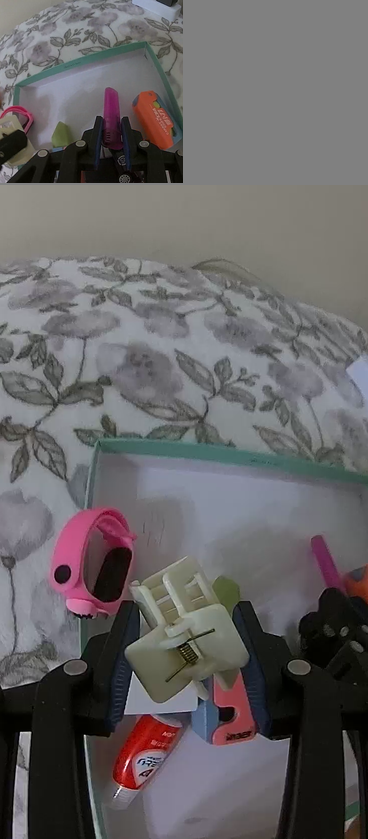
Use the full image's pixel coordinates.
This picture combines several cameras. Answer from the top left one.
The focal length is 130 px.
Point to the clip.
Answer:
[5, 125]

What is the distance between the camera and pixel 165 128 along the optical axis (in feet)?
0.347

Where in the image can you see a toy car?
(125, 169)

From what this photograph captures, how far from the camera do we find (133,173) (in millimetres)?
89

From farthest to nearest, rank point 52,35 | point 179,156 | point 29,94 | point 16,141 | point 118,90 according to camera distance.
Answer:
point 52,35
point 29,94
point 118,90
point 16,141
point 179,156

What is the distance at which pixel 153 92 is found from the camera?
13.5cm

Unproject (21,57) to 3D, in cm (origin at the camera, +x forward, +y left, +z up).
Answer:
(26.5, 17.5, 7.9)

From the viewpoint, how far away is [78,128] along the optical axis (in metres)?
0.165

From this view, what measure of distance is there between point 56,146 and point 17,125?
5.8 centimetres

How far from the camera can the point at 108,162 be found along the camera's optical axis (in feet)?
0.372

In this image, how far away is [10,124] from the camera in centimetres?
11.0

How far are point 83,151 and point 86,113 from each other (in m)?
0.093

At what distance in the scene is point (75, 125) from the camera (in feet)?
0.549

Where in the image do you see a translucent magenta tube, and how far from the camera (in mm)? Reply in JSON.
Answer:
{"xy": [111, 106], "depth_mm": 134}

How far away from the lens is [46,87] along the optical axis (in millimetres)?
205

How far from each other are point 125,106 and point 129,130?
0.068 metres

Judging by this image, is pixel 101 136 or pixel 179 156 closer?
pixel 179 156

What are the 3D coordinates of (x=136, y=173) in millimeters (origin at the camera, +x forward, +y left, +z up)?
(89, -37, -74)

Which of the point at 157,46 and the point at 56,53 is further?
the point at 56,53

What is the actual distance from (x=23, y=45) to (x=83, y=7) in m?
0.187
